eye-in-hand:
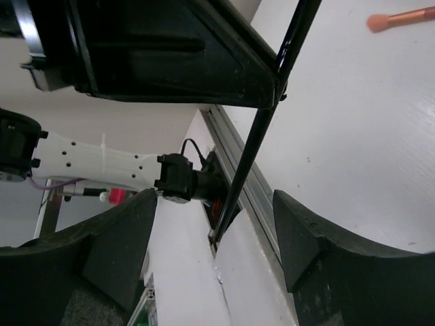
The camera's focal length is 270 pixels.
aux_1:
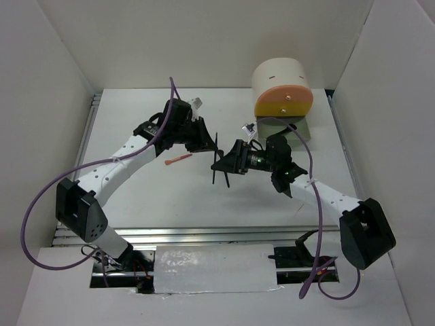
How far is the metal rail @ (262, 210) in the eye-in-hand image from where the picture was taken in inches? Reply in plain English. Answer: From the lens, the metal rail @ (262, 210) in the eye-in-hand image is about 18.1 inches away.
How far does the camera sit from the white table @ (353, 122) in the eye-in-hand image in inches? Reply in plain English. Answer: The camera is separated from the white table @ (353, 122) in the eye-in-hand image by 12.8 inches.
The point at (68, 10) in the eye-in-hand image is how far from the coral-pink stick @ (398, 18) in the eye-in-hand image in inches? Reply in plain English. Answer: In the real scene, the coral-pink stick @ (398, 18) in the eye-in-hand image and the point at (68, 10) in the eye-in-hand image are separated by 13.2 inches, point to point.
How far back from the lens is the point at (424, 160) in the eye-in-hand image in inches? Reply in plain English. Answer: The distance from the camera to the point at (424, 160) in the eye-in-hand image comes out to 9.8 inches.
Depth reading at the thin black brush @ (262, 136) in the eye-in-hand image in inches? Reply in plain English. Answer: Relative to the camera, the thin black brush @ (262, 136) in the eye-in-hand image sits at a depth of 4.8 inches.
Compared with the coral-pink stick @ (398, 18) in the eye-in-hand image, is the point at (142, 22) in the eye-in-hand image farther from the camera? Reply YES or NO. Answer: NO
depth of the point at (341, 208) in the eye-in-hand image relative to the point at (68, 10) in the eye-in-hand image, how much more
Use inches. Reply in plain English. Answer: Measured from the camera, the point at (341, 208) in the eye-in-hand image sits behind the point at (68, 10) in the eye-in-hand image by 8.4 inches.
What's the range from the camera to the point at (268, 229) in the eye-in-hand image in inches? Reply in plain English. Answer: From where the picture was taken, the point at (268, 229) in the eye-in-hand image is about 17.3 inches away.
